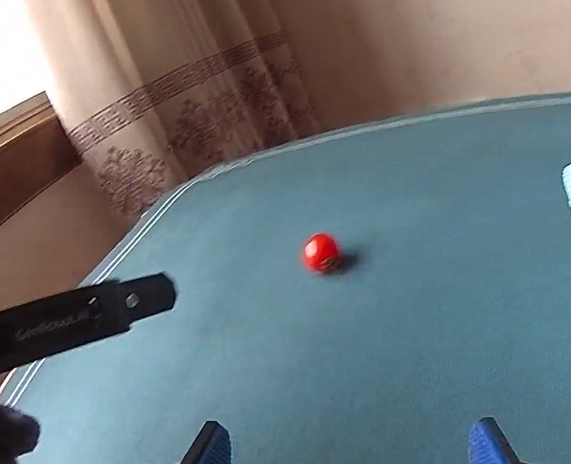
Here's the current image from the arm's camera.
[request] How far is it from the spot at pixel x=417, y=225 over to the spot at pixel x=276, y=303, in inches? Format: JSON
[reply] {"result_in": 4.8}
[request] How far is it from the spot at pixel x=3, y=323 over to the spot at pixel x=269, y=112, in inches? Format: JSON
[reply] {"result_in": 45.4}
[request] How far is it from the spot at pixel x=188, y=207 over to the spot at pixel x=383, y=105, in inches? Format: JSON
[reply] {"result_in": 43.6}
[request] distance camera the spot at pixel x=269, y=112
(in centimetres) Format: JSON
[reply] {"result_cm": 121.5}
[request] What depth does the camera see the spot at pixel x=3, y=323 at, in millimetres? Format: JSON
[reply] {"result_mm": 123}
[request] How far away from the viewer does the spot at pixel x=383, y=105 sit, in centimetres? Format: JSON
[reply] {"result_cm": 148.5}
